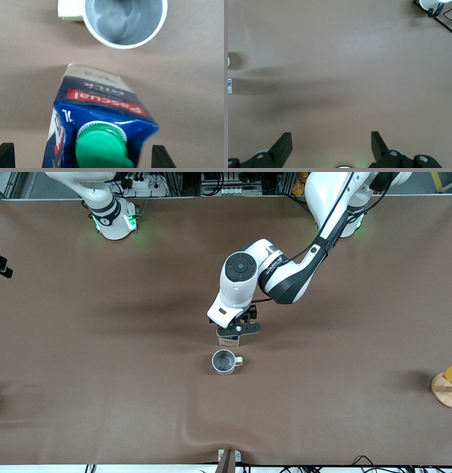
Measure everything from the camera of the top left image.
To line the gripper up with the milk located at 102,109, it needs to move 13 mm right.
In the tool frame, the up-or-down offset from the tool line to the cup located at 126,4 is 136 mm up.
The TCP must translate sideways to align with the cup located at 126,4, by 48 mm right.
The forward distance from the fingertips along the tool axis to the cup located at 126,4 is 163 mm.
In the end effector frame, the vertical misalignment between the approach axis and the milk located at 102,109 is 38 mm up.
